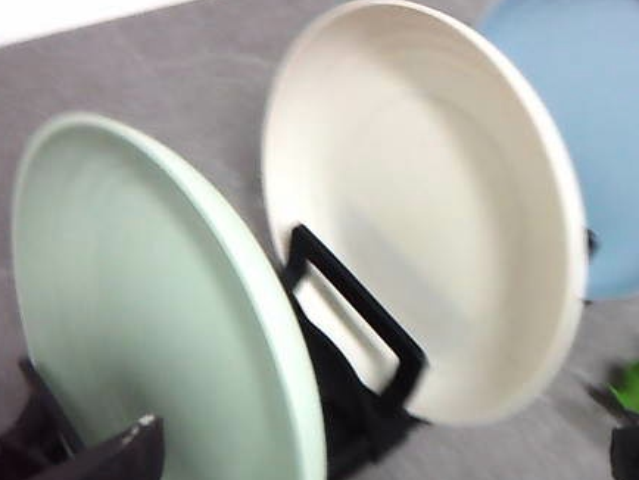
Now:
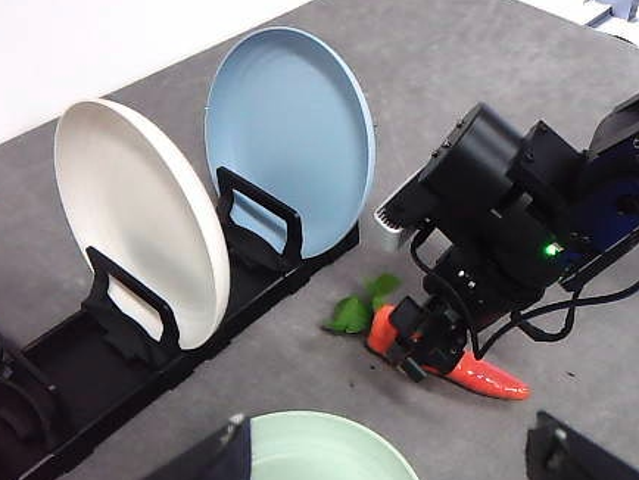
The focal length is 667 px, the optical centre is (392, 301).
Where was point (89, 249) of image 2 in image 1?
[298, 227]
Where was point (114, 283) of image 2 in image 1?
[312, 283]
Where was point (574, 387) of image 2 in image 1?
out of view
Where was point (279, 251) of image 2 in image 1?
hidden
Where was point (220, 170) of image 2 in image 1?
hidden
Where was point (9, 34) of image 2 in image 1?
out of view
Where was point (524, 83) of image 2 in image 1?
out of view
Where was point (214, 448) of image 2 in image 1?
on the gripper
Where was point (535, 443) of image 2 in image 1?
on the gripper
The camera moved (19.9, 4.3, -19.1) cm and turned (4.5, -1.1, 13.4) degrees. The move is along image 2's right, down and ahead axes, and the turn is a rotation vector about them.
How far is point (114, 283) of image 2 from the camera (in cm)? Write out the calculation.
Match in image 1: (312, 283)
Lens distortion: small
With the camera's turn undone = (312, 283) rotated by (-4.5, 1.1, -13.4) degrees = (329, 352)
Parallax in x = 329 - 114 = 215 px
Pixels from centre = 329 - 392 = -63 px
Depth = (focal length · move right - pixels from centre · move ahead) / parallax = (667 · 19.9 - (-63) · (-19.1)) / 215 = (13273.3 - 1203.3) / 215 = 12070 / 215 = 56.1 cm
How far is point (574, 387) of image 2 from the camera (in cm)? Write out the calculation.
Match in image 1: out of view, so can't triangulate
Depth by eye ≈ 55.6 cm
